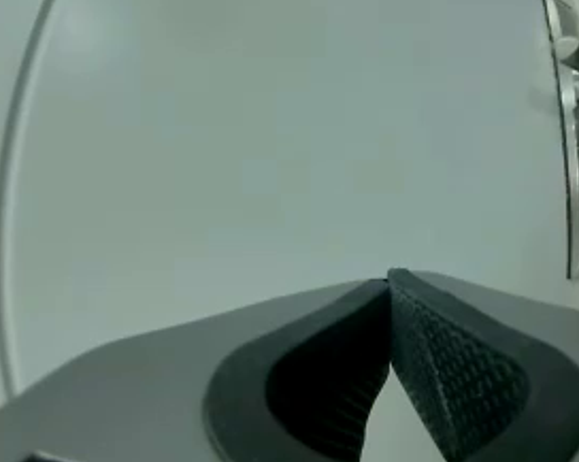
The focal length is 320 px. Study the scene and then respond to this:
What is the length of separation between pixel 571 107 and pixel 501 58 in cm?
11.3

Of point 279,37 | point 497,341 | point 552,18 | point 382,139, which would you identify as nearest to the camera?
point 497,341

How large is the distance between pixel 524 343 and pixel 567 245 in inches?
11.34

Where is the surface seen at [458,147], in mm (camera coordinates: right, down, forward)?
(124, -57, 209)

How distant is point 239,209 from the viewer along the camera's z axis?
178 mm

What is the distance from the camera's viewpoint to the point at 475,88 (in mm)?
208

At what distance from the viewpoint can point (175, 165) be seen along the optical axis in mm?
167

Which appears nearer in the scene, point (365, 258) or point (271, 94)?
point (271, 94)

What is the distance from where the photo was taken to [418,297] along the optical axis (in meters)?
0.095

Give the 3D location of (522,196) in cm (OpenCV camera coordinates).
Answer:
(19.7, -1.8, 23.1)

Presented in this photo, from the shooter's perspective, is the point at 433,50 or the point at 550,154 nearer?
the point at 433,50

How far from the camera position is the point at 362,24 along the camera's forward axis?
0.180 m

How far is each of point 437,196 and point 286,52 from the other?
0.141 m

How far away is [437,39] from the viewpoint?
0.195 metres

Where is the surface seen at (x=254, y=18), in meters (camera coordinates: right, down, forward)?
(-0.027, -0.121, 0.164)

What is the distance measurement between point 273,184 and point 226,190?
0.083 feet

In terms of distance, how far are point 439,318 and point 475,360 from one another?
16 mm

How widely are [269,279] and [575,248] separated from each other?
30.0 cm

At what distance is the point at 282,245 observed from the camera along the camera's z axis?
18.6 centimetres

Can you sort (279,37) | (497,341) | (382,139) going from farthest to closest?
(382,139), (279,37), (497,341)

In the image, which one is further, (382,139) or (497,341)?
(382,139)

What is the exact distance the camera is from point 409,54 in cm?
19.1

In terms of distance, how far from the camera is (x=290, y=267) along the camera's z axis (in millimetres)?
188
